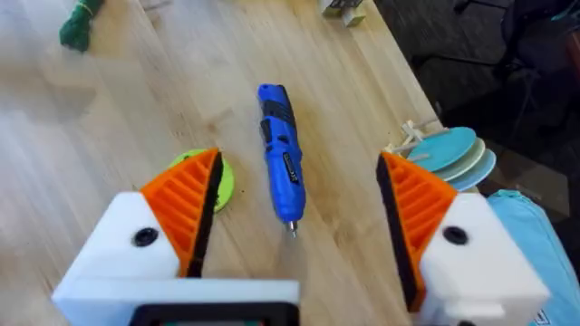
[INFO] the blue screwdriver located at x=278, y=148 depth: 46.7 cm
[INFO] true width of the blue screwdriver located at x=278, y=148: 5.4 cm
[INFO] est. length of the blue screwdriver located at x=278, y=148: 20.6 cm
